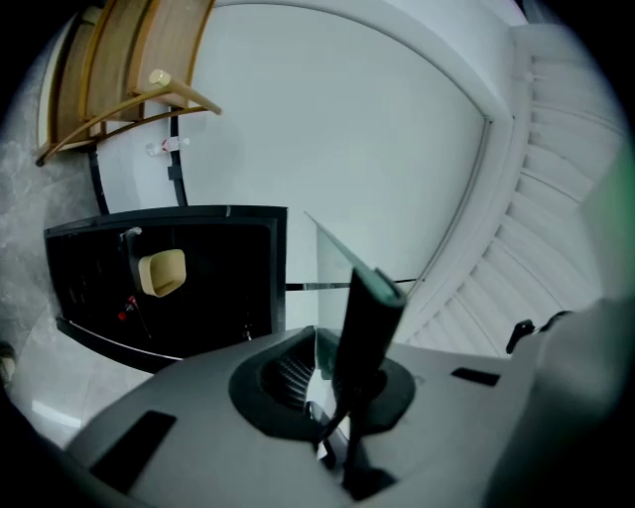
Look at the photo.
Q: From the camera's point of view, is pixel (305, 323) more than 9.7 ft away?
A: nope
Q: Estimate the distance from the camera to pixel (311, 116). [feet]
A: 2 ft
Q: Given pixel (345, 208) and pixel (418, 317), return the one closer to the camera.
A: pixel (345, 208)
Q: pixel (302, 293) further than 2 ft from cam
A: yep
Q: Find the depth of pixel (313, 211). [feet]
A: 3 ft
Q: Is pixel (417, 265) at less than 9.8 ft from the camera?
A: yep
Q: How far does pixel (417, 265) sit from pixel (311, 116) (feet)?
A: 5 ft
